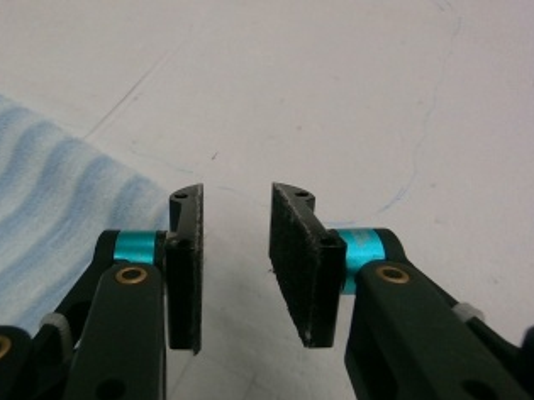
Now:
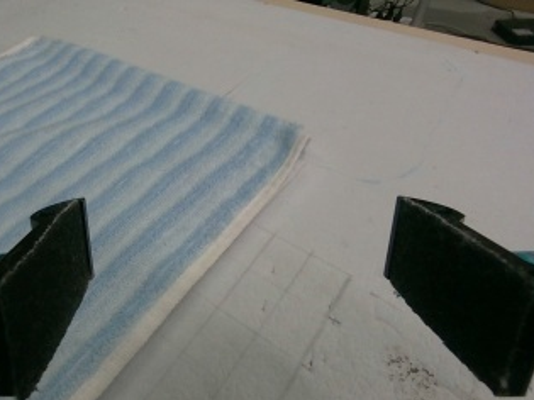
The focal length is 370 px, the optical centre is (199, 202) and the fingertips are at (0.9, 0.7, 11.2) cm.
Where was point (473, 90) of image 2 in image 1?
[477, 39]
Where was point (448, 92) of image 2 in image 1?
[442, 47]
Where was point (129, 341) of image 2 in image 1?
out of view
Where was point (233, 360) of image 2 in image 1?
out of view
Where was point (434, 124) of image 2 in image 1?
[426, 105]
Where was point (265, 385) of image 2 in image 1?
out of view
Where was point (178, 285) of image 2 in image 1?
out of view
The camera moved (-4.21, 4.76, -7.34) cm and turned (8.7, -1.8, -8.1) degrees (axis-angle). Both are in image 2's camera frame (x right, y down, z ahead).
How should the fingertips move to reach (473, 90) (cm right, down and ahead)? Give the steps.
Match in image 1: (477, 39)
Lens distortion: small
Corrected for the turn = (477, 39) rotated by (-8.7, 1.8, 8.1) degrees = (498, 139)
Shift in y = 139 - 90 = 49 px
Pixels from centre = 139 - 202 = -63 px
Depth = (focal length × move down - pixels from centre × move ahead) / shift = (370 × 4.76 - (-63) × (-7.34)) / 49 = (1761.2 - 462.42) / 49 = 1298.78 / 49 = 26.5 cm
Right of the camera ≈ 19.9 cm
Down from the camera ≈ -8.1 cm
Offset = (right, down, depth) - fingertips = (19.9, -8.1, 26.5) - (0.9, 0.7, 11.2) = (19.0, -8.8, 15.3) cm
Between the fingers? no
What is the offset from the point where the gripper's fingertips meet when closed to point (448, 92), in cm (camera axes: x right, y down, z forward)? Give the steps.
Match in image 1: (442, 47)
Lens distortion: small
Corrected for the turn = (442, 47) rotated by (-8.7, 1.8, 8.1) degrees = (463, 142)
Shift in y = 142 - 92 = 50 px
Pixels from centre = 142 - 202 = -60 px
Depth = (focal length × move down - pixels from centre × move ahead) / shift = (370 × 4.76 - (-60) × (-7.34)) / 50 = (1761.2 - 440.4) / 50 = 1320.8 / 50 = 26.4 cm
Right of the camera ≈ 18.0 cm
Down from the camera ≈ -8.0 cm
Offset = (right, down, depth) - fingertips = (18.0, -8.0, 26.4) - (0.9, 0.7, 11.2) = (17.1, -8.7, 15.2) cm
Between the fingers? no
